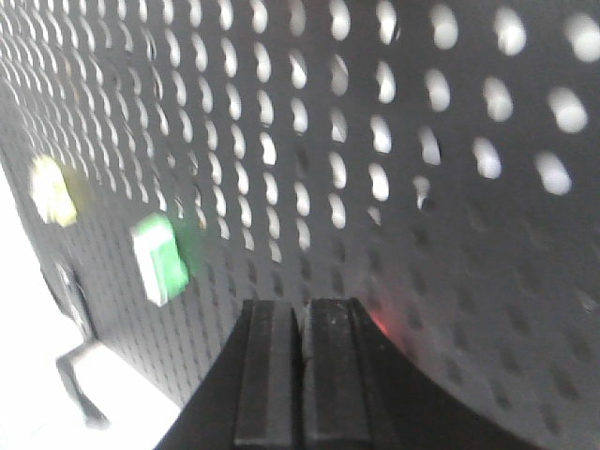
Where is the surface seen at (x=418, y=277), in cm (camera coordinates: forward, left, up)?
(15.5, -4.0, -2.3)

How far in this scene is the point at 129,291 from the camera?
324 mm

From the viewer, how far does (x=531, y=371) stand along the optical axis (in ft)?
0.47

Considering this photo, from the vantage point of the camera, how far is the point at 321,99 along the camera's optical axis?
0.15 m

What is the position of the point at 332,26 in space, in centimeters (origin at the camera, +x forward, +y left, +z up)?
(14.2, -1.0, 5.6)

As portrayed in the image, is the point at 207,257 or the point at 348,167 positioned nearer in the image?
the point at 348,167

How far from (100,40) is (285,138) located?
12.2 cm

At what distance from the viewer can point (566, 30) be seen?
10.5cm

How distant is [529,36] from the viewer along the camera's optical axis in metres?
0.11

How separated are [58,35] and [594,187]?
26.3cm

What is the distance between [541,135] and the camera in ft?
0.38

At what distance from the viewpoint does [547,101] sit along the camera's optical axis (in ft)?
0.37

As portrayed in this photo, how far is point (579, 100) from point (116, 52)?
19.7cm

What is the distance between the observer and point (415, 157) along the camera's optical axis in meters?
0.14

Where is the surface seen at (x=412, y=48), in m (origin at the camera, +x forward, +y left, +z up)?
(0.128, -0.031, 0.044)

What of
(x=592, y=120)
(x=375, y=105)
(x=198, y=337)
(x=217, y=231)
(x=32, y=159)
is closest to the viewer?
(x=592, y=120)

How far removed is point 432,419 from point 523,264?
0.08 meters

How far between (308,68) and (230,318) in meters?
0.14

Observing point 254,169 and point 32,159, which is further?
point 32,159

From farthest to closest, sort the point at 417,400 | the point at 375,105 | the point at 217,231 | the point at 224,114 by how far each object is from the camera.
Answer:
the point at 217,231
the point at 224,114
the point at 375,105
the point at 417,400

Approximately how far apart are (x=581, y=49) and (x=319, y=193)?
0.09 metres

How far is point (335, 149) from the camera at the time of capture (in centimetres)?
15.7

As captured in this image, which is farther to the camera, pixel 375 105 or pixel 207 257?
pixel 207 257
